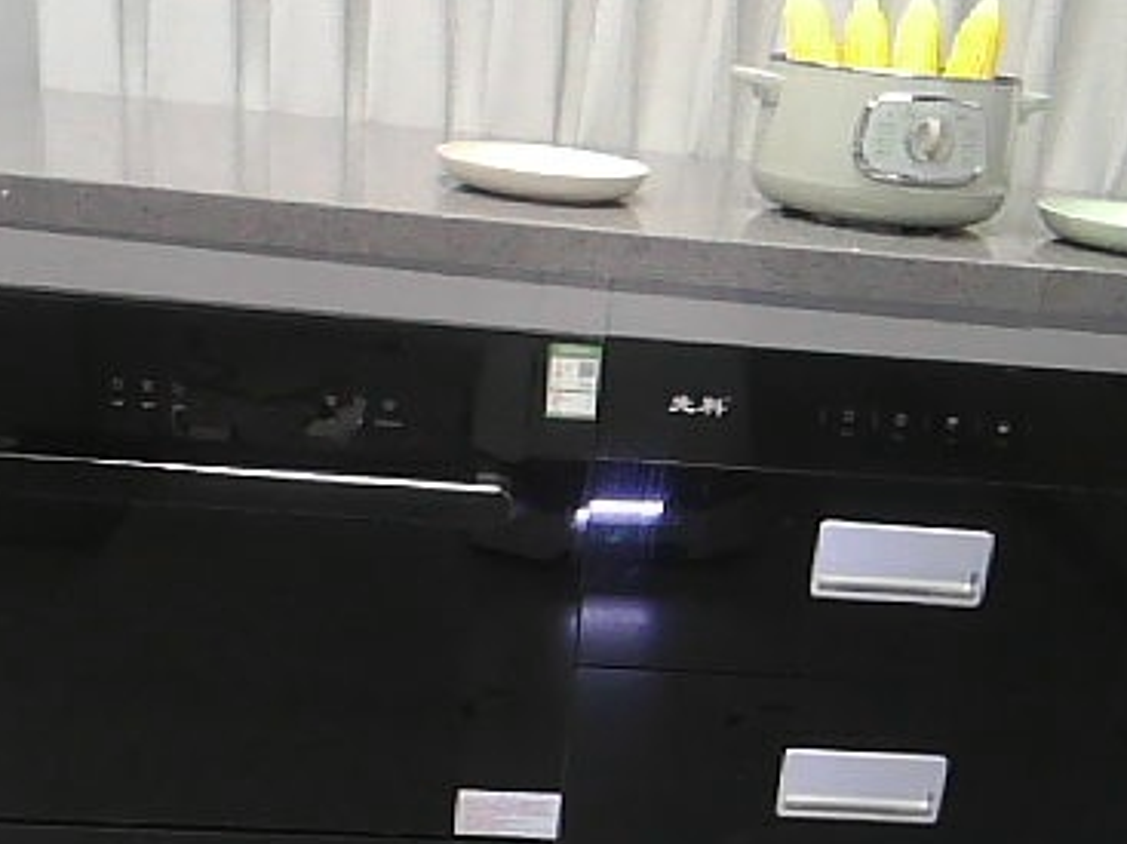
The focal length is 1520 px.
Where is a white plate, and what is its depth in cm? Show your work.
Pixel: (542, 170)
Opposite edges: (439, 162), (640, 184)
Size in the image = sqrt((640 - 439)**2 + (184 - 162)**2) = 202 px
Real size ~ 17.9 cm
Depth = focal length * real size / size in the image = 1520 * 17.9 / 202 = 134.7 cm
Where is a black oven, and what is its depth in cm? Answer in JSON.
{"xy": [237, 590], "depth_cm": 134.8}
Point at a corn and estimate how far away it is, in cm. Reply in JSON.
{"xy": [919, 38], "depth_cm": 147.1}
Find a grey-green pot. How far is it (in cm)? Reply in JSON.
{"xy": [885, 158], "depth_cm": 132.5}
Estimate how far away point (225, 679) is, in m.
1.383
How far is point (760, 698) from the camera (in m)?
1.443
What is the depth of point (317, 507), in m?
1.313
